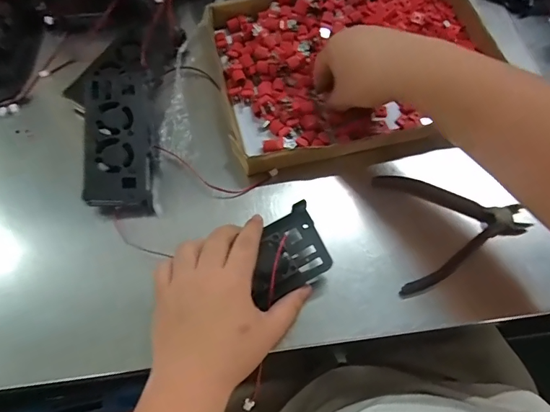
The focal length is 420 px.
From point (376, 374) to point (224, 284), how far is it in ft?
0.894

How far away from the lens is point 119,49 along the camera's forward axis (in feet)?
1.595

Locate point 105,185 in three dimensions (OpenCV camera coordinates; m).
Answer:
(-0.166, -0.020, 0.412)

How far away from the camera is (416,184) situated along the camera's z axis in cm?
44.0

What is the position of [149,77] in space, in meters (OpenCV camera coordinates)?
(-0.135, -0.138, 0.450)

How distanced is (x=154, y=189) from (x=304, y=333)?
217 millimetres

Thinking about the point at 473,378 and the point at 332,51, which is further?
the point at 473,378

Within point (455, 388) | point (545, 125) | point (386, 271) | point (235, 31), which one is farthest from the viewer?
point (235, 31)

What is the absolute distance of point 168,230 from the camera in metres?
0.431

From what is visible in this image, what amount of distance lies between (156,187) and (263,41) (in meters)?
0.208

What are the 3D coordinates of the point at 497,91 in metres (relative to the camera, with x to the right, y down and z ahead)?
(0.163, -0.083, 0.307)

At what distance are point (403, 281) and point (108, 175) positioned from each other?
0.304 metres

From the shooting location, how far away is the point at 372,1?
1.754ft

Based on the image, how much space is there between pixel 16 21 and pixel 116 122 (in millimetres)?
216

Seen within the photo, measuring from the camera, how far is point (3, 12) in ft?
1.628

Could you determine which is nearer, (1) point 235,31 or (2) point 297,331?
(2) point 297,331

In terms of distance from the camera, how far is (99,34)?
1.736 feet

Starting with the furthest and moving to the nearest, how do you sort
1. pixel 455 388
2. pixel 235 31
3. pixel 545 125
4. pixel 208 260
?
pixel 235 31 → pixel 455 388 → pixel 208 260 → pixel 545 125

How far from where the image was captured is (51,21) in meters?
0.526

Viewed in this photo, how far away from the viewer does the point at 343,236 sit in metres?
0.408

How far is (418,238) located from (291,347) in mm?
178

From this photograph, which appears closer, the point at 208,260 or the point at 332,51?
the point at 208,260

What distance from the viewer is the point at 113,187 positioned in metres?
0.413
